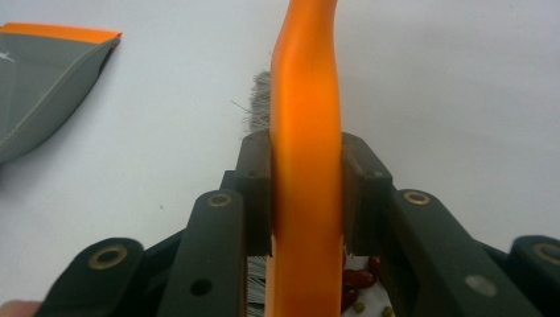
Compare the depth of the spot at pixel 424,81 and the spot at pixel 178,222. Which is farther?
Answer: the spot at pixel 178,222
Is the spot at pixel 204,48 nearer the camera than the spot at pixel 519,234 is? Answer yes or no.
Answer: no
The spot at pixel 322,97 closer than the spot at pixel 488,135? Answer yes or no.
Answer: yes
How much distance separates the camera from the spot at pixel 474,105?
Answer: 12.8 cm
